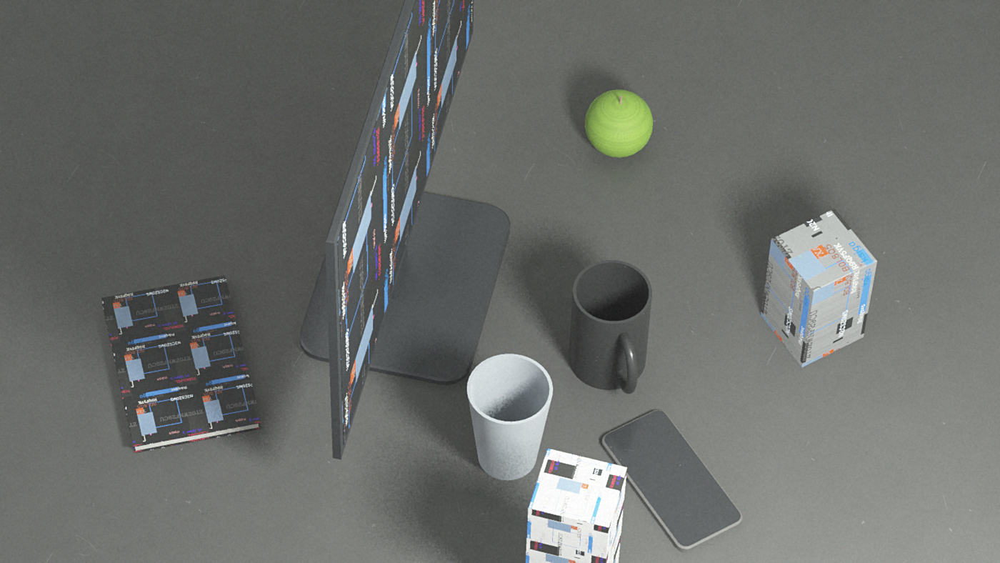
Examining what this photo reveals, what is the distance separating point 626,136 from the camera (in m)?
3.412

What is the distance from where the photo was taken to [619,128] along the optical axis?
3.408 metres

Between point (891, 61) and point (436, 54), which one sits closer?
point (436, 54)

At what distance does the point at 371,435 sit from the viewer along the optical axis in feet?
10.657

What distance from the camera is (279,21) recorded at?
3555 mm

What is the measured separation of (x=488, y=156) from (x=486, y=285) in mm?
169

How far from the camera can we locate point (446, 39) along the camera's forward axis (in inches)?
128.95

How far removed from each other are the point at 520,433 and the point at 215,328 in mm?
349

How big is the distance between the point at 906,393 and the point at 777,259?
7.31 inches

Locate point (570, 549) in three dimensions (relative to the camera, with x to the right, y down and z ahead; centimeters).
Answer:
(6.2, 23.6, 301.8)

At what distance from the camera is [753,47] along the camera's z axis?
354.7 cm

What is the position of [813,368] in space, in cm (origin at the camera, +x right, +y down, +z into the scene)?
(30.4, 8.4, 330.5)

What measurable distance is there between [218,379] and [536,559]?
1.331 ft

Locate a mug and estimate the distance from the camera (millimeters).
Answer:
[610, 325], 3200 millimeters

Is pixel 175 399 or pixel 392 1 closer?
pixel 175 399

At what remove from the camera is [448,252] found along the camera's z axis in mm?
3367

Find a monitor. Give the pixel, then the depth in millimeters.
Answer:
(403, 234), 3246 millimeters

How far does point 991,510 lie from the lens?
3212mm

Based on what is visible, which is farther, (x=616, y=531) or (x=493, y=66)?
(x=493, y=66)
